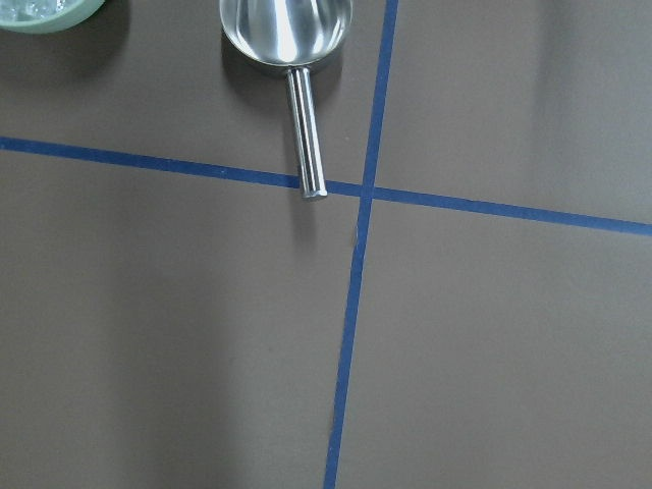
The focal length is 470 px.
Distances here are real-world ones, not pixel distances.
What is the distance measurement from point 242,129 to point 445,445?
0.313 m

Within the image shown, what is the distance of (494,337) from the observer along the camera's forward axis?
40.1 cm

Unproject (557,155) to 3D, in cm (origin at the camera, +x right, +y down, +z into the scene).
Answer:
(19.7, -7.5, 40.3)

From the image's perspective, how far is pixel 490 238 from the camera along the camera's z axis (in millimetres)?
399

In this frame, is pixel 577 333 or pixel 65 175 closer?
pixel 65 175

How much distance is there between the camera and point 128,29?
37.0 centimetres

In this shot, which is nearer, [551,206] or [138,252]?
[138,252]

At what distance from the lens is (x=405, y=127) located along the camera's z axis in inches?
15.40

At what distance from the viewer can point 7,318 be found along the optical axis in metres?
0.366

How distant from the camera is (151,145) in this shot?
37.3 cm

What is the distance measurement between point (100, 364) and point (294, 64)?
275 mm

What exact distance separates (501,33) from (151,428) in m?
0.435

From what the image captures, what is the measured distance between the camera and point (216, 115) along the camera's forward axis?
37.7 cm

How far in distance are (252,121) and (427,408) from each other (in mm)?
278

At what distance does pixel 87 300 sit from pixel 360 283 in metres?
0.218

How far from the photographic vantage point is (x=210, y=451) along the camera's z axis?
382mm

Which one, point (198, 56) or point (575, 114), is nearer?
point (198, 56)

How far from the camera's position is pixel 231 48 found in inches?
14.84

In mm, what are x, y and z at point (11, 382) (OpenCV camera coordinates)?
(-247, 109, 367)

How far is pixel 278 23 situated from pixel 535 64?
218mm

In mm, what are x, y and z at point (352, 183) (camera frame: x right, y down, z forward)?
(21, -49, 388)
